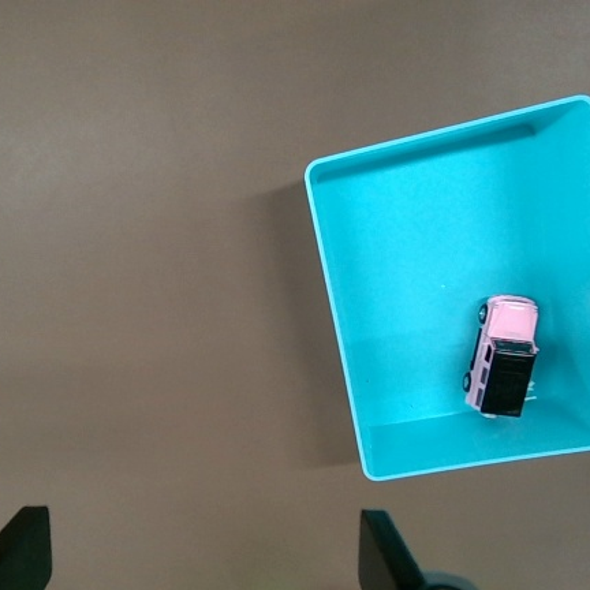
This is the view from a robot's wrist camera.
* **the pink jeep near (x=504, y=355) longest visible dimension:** 13 cm
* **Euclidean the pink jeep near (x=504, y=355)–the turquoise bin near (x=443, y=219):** 15 cm
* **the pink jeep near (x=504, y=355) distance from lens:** 53 cm
